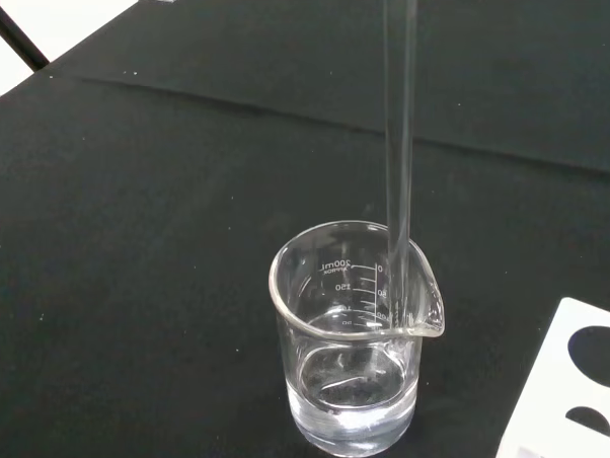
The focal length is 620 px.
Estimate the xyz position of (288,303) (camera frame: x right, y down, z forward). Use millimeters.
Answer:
(-7, 32, 265)

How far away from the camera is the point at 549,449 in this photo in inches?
8.31

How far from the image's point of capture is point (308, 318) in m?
0.305

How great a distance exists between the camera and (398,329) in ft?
0.764

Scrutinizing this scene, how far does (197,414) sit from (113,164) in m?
0.235

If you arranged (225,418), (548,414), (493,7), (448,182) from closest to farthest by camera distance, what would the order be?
(548,414) < (225,418) < (448,182) < (493,7)

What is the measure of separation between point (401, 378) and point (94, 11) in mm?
584

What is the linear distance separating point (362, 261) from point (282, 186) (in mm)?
167

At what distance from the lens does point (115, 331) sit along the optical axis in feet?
1.178

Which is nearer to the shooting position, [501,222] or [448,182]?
[501,222]

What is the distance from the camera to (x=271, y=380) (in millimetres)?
328

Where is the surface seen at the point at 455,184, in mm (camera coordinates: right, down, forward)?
(105, -31, 433)

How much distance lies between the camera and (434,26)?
606 mm

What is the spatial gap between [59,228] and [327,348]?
0.245 metres

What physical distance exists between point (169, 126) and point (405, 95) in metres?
0.196

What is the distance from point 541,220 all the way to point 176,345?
242 mm

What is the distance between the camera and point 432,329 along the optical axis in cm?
23.9

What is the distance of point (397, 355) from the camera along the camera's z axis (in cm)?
27.4

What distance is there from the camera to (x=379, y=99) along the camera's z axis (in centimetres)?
51.9

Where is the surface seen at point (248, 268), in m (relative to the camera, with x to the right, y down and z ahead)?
(-0.035, 0.025, 0.388)

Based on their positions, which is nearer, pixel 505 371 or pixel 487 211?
pixel 505 371

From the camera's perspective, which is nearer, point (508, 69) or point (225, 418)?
point (225, 418)

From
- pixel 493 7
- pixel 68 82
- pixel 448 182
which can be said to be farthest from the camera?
pixel 493 7
